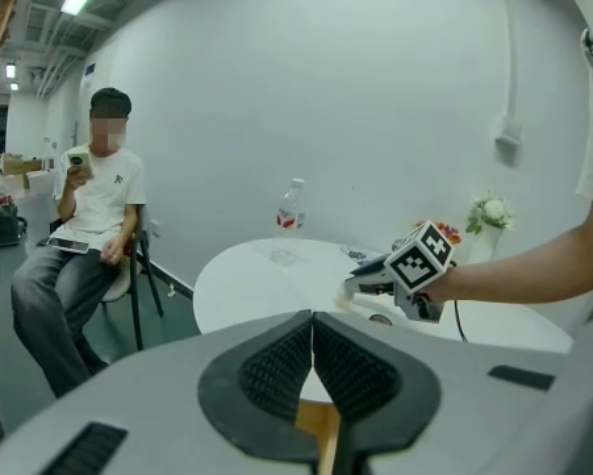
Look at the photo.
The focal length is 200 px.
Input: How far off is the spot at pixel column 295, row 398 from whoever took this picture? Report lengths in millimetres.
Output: Depth: 93 millimeters.
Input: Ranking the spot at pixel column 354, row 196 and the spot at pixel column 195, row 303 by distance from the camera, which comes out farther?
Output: The spot at pixel column 354, row 196 is the farther one.
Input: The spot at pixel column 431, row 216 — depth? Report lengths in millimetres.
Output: It's about 638 millimeters away.
